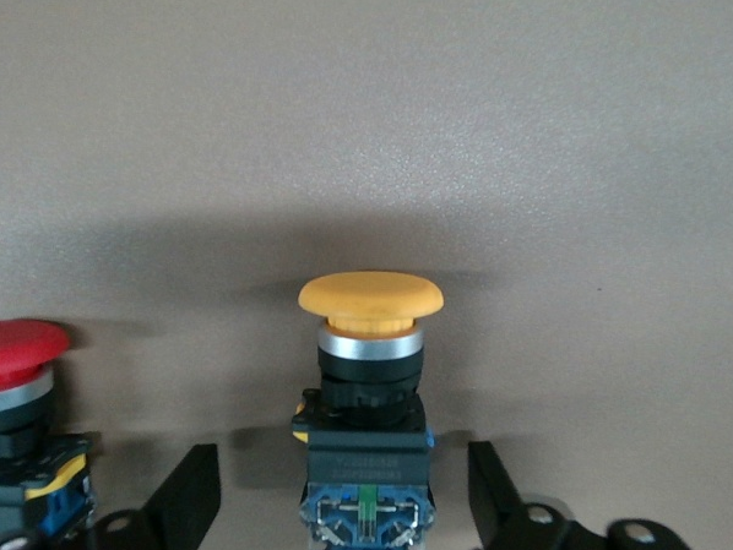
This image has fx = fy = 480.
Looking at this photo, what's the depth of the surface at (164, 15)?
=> Around 5.5 inches.
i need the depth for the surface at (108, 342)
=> Around 6.0 inches.
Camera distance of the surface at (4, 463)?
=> Around 5.3 inches.
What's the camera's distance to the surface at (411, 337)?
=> Around 5.1 inches.
